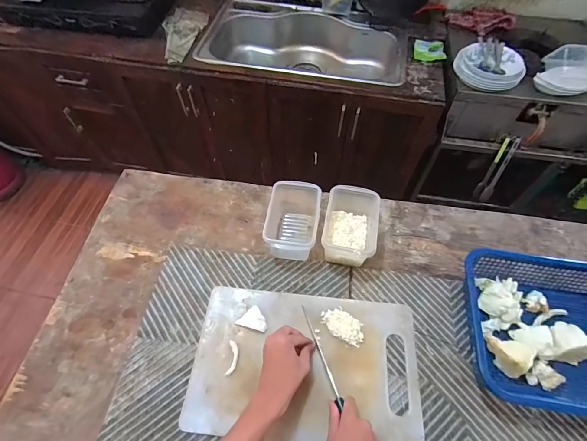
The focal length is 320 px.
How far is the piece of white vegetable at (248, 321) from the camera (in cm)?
61.9
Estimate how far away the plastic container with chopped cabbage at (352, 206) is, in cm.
68.8
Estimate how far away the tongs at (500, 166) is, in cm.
123.8
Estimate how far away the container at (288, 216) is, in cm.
70.1
